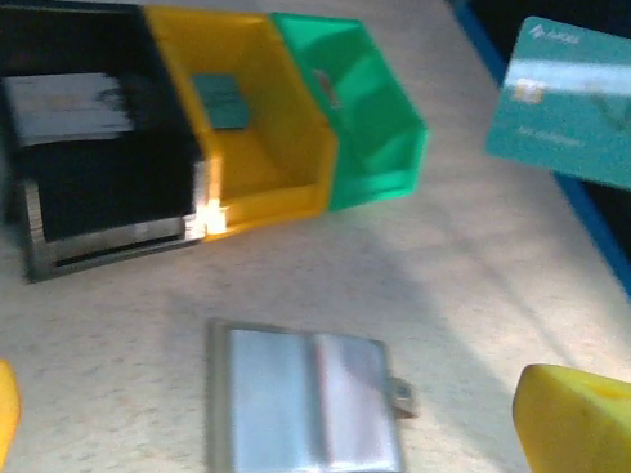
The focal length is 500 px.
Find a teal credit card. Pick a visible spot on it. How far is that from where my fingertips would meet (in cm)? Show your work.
Where the fingertips would meet: pixel (264, 391), depth ≈ 9.3 cm
Teal credit card: pixel (582, 111), depth ≈ 19.4 cm
Ahead = object depth - fingertip depth = 19.4 - 9.3 = 10.1 cm
Right of the fingertips ≈ 12.6 cm
Down from the fingertips ≈ -7.1 cm
Total distance = √(ahead² + right² + down²) = √(10.1² + 12.6² + (-7.1)²) = 17.6 cm
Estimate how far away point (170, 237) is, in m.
0.346
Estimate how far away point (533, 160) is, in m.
0.202
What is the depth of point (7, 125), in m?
0.283
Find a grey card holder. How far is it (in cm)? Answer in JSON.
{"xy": [304, 404], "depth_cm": 36.0}
